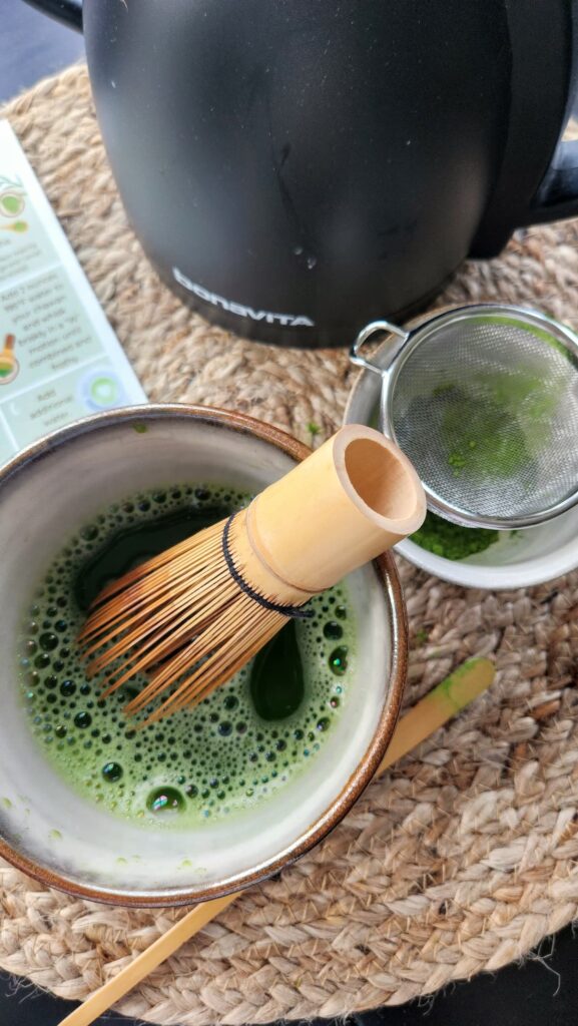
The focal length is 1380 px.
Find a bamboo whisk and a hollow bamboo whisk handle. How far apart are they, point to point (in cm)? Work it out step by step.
Bamboo whisk: at (252, 572), depth ≈ 34.6 cm
Hollow bamboo whisk handle: at (329, 516), depth ≈ 31.0 cm
Gap in the image plane ≈ 2.3 cm
Depth gap = 34.6 - 31.0 = 3.6 cm
Straight-line distance = √(gap in the image plane² + depth gap²) = √(2.3² + 3.6²) = 4.3 cm
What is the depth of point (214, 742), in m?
0.392
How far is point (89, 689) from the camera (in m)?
0.395
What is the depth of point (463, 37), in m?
0.338
